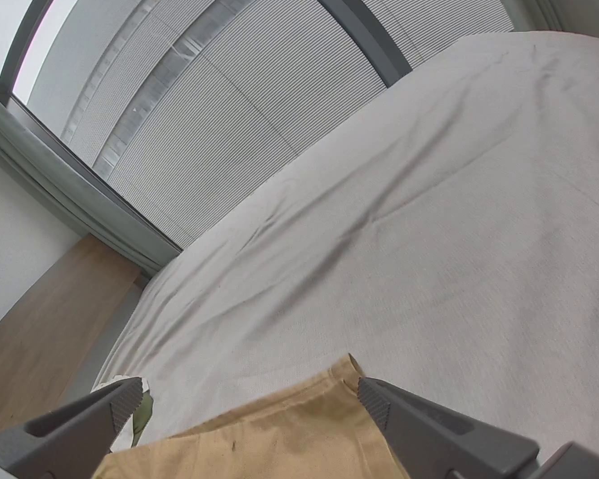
Let me know how far beyond point column 194, row 418 point column 400, row 184 sits along the viewing direction. Round it.
Answer: 0.09m
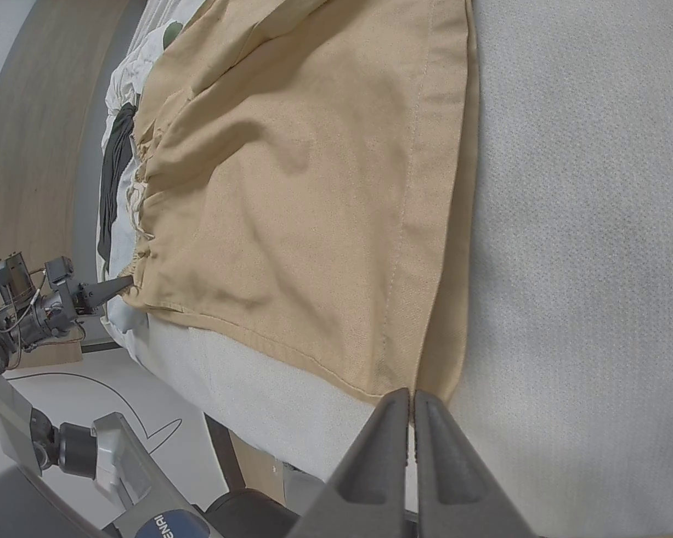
Let me know how far beyond point column 425, row 67 point column 346, row 97 sits along the viewing direction. Round it.
Answer: 0.03m
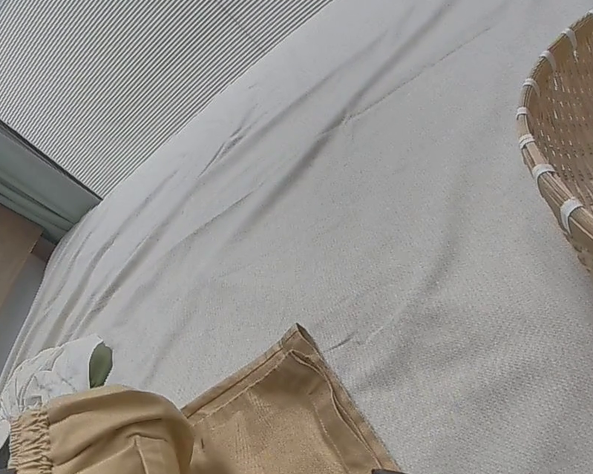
Let me know how far beyond point column 401, row 118 point column 1, row 141 sits along the viewing direction. Round it.
Answer: 0.61m
